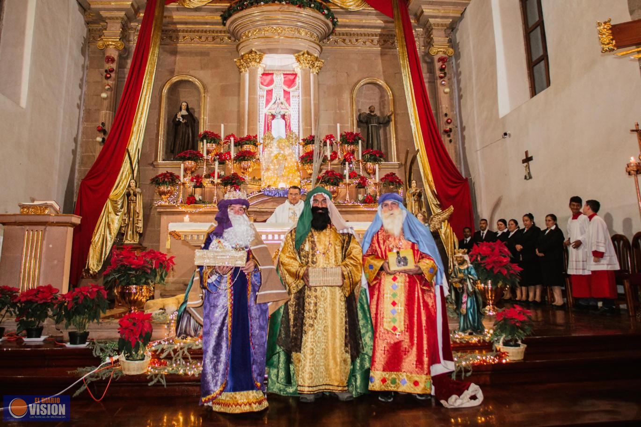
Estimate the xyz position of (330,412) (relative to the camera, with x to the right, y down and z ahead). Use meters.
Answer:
(0.07, 1.50, 3.53)

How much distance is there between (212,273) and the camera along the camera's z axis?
12.2ft

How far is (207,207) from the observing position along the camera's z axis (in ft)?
27.5

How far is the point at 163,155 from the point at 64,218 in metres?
4.73

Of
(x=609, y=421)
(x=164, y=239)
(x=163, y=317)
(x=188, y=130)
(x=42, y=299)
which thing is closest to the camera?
(x=609, y=421)

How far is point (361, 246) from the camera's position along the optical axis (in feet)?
14.2

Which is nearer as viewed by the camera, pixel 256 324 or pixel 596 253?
pixel 256 324

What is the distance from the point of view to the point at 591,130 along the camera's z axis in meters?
7.18

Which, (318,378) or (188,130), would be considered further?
(188,130)

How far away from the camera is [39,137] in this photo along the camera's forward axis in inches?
346

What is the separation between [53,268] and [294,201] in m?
3.31

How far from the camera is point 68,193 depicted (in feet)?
32.3

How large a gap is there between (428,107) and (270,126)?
348 cm

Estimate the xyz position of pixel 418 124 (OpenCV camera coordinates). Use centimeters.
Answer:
(198, -182, 955)

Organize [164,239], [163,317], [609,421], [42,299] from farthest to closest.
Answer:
1. [164,239]
2. [163,317]
3. [42,299]
4. [609,421]

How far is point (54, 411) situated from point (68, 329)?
2.14 m

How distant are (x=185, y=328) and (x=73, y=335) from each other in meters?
1.11

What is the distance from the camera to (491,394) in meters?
4.08

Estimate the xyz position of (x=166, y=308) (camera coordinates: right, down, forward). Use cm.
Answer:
(-203, 125, 619)

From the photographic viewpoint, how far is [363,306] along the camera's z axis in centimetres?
410

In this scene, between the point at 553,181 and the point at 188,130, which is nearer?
the point at 553,181

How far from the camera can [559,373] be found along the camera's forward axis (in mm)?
4508

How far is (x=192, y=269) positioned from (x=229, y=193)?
3.68 metres
